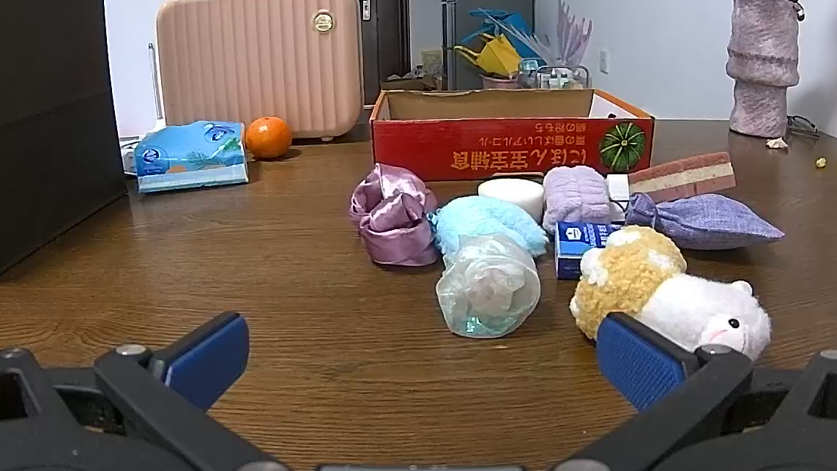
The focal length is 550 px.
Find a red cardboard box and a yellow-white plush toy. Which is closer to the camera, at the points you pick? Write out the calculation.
Red cardboard box: at (482, 133), depth ≈ 59.5 cm
Yellow-white plush toy: at (637, 275), depth ≈ 28.1 cm
Compare the depths: 28.1 < 59.5
Answer: yellow-white plush toy
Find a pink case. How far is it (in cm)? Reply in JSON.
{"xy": [250, 47], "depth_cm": 73.7}
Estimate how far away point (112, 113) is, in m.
0.557
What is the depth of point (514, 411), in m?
0.258
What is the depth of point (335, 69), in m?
0.757
